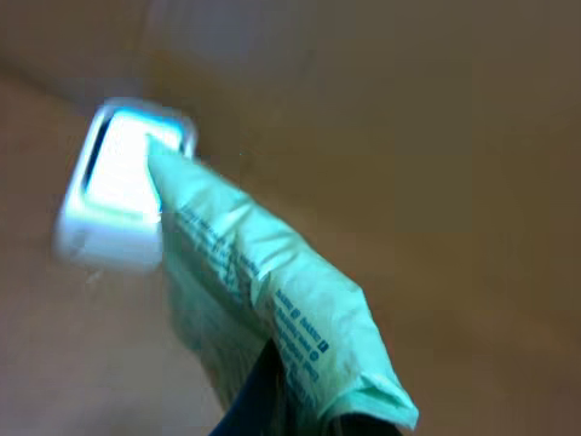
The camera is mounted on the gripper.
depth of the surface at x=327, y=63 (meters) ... 0.349
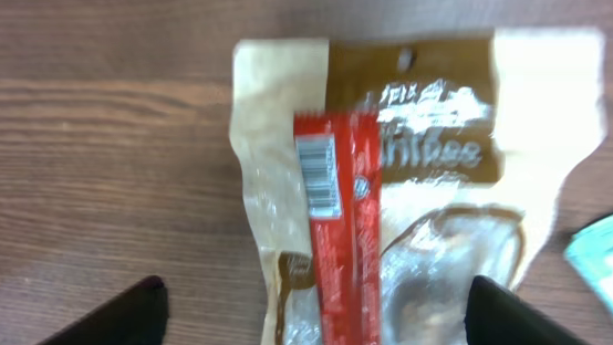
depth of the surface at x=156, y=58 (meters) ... 0.173
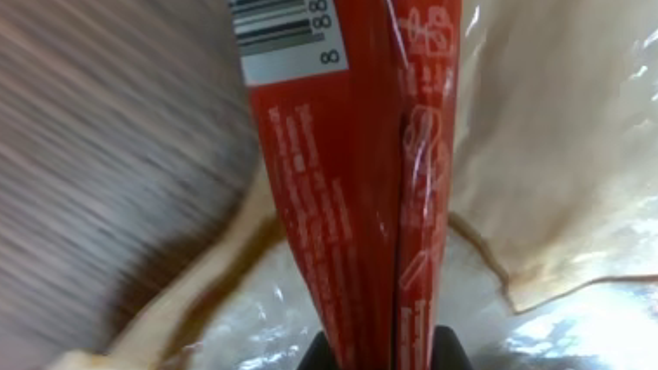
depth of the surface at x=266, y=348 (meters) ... 0.125
